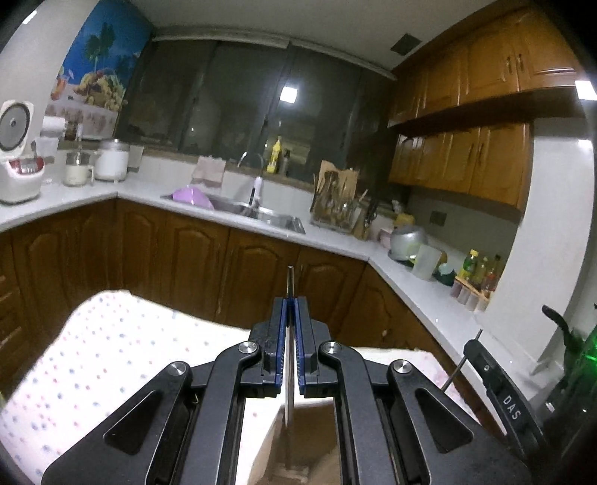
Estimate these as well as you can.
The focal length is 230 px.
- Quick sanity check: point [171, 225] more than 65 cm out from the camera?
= Yes
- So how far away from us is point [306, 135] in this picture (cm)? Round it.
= 162
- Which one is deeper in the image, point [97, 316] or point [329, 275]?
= point [329, 275]
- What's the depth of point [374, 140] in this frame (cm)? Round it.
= 163
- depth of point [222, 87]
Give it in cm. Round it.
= 150
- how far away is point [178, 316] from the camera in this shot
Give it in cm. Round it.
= 40
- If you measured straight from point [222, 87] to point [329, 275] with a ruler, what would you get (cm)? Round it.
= 165
